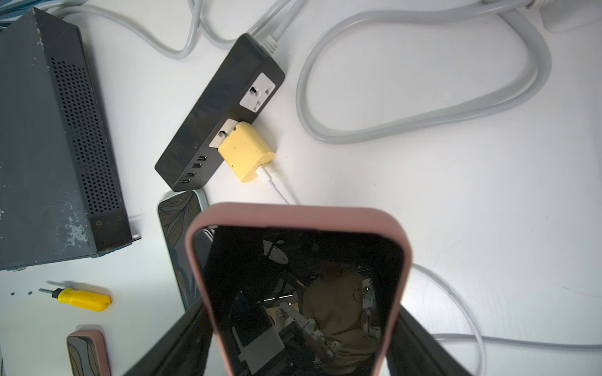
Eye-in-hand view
The distance between the lens and the pink case is 0.329 m.
When the yellow charger and the yellow screwdriver are compared by distance to the camera, the closer is the yellow charger.
The breadth of the yellow charger is about 0.043 m.
From the viewpoint of this photo, the black power strip is 0.193 m away.
The distance separating the yellow charger located at x=246, y=154 and the yellow screwdriver located at x=81, y=298 is roughly 0.352 m.
